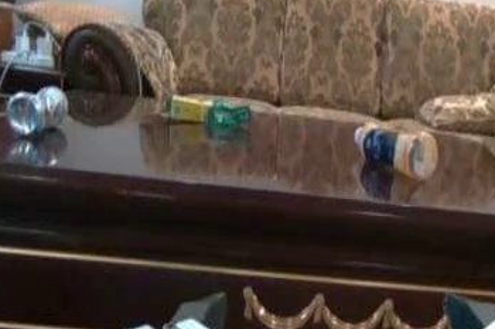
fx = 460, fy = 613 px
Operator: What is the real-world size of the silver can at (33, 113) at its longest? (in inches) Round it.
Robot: 4 in
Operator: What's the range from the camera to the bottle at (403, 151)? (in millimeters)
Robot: 830 mm
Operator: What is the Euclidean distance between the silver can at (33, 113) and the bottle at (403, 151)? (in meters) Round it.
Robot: 0.64 m
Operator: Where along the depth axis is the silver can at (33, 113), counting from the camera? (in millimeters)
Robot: 775 mm
